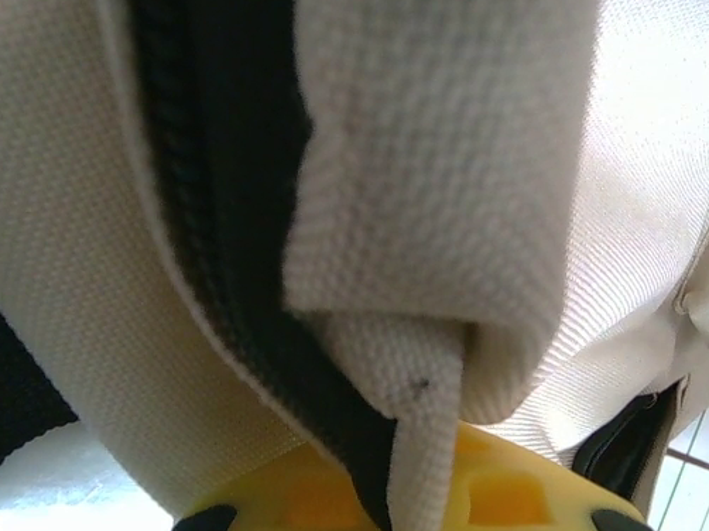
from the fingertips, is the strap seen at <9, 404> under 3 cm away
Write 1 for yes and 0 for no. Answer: 0
